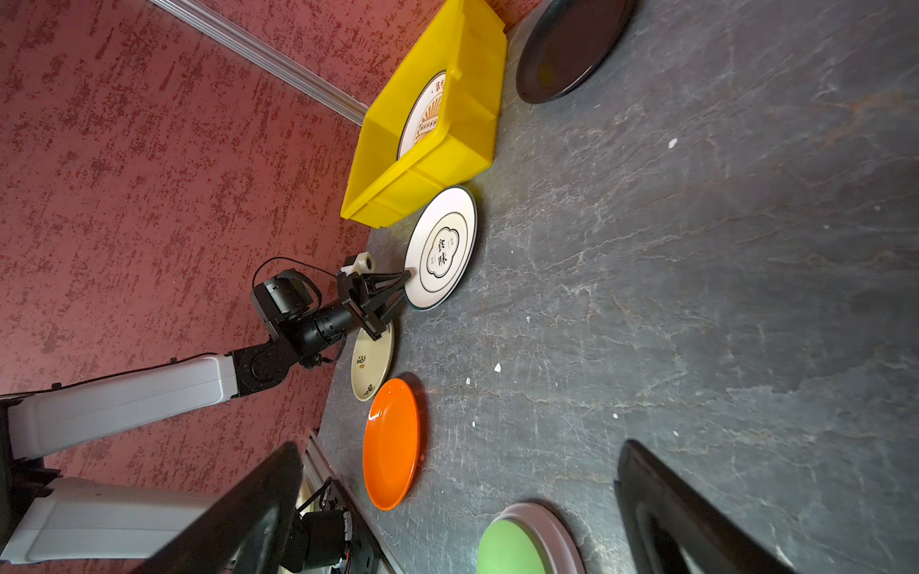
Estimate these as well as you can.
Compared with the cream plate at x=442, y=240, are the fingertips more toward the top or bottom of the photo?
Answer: bottom
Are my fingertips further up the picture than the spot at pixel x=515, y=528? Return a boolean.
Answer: true
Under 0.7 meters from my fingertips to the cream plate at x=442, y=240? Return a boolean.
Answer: true
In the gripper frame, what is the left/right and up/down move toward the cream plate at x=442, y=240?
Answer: 0.013 meters left and 0.083 meters down
